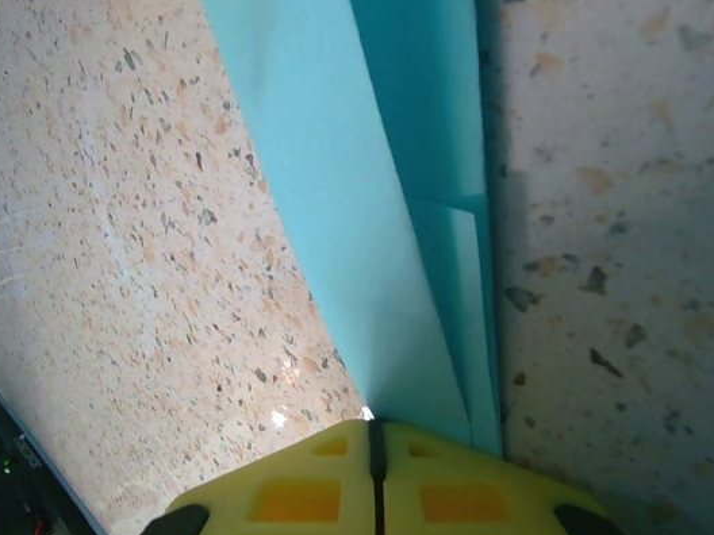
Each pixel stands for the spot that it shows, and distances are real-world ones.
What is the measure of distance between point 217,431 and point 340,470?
0.281 ft

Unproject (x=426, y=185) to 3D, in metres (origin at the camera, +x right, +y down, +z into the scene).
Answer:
(0.009, -0.011, 0.068)

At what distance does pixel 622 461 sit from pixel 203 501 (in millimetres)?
51

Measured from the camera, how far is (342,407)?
0.101 m

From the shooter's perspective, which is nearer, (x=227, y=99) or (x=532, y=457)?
(x=532, y=457)

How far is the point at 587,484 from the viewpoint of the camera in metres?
0.068

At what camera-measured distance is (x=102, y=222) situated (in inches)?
6.15

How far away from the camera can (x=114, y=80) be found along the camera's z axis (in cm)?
12.2

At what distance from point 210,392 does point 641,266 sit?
0.116m

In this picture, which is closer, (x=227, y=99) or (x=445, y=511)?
(x=445, y=511)

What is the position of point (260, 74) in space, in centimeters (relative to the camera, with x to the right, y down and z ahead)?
(-1.5, -3.1, 8.3)

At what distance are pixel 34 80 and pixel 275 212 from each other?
0.111 m

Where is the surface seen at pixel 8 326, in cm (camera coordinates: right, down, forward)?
(-20.4, 3.4, 31.4)

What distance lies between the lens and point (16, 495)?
0.381 meters

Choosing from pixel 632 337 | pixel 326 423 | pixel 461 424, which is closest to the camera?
pixel 632 337

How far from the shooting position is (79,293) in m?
0.196

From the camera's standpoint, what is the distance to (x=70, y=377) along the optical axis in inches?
9.69

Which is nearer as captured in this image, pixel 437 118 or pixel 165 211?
pixel 437 118

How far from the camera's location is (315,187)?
0.083 meters

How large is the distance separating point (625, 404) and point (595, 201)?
24mm

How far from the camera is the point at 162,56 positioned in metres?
0.104

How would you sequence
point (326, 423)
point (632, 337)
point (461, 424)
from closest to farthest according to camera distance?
point (632, 337) → point (461, 424) → point (326, 423)
